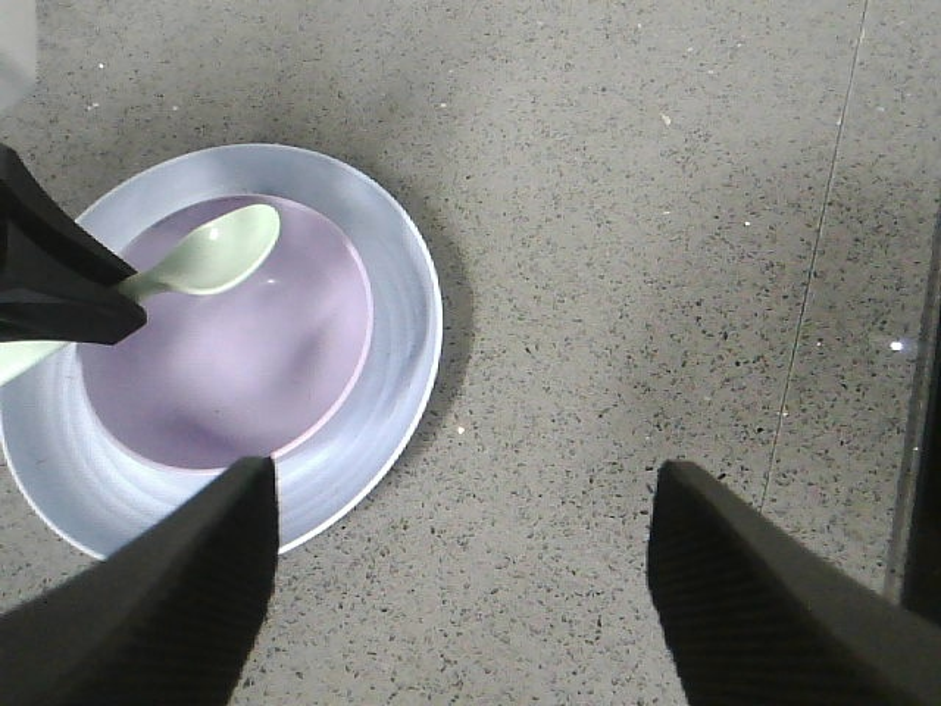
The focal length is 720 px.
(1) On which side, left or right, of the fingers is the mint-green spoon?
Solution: Looks like left.
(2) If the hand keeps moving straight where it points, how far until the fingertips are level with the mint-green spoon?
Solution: About 18.6 cm.
